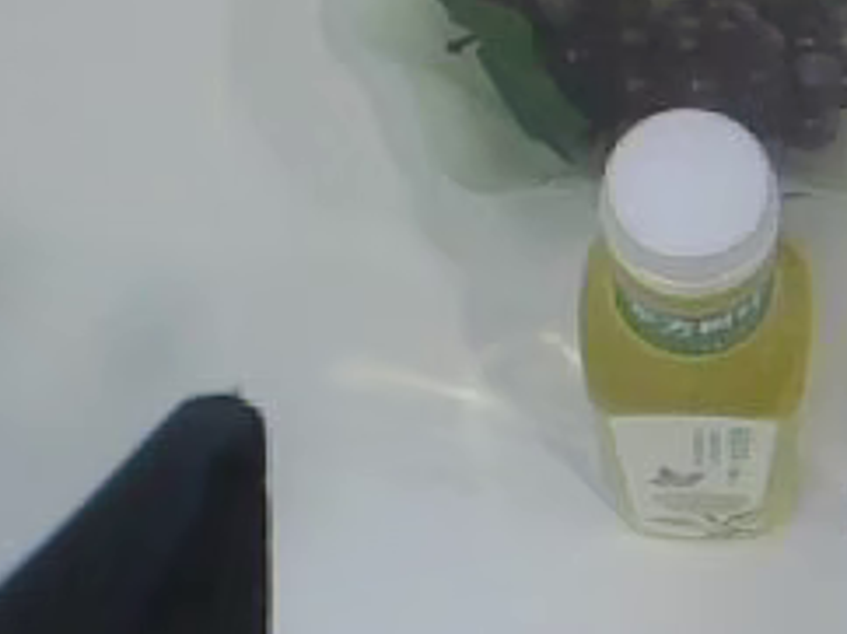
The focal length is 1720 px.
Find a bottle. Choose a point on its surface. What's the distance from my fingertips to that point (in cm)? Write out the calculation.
Where the fingertips would meet: at (568, 519), depth ≈ 12.0 cm
Bottle: at (698, 295), depth ≈ 39.6 cm
Forward = object depth - fingertip depth = 39.6 - 12.0 = 27.6 cm
Right of the fingertips ≈ 3.5 cm
Down from the fingertips ≈ 2.1 cm
Distance = sqrt(forward^2 + right^2 + down^2) = sqrt(27.6^2 + 3.5^2 + 2.1^2) = 27.9 cm
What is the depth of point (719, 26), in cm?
56.8
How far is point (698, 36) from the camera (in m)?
0.570
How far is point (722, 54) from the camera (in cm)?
56.6
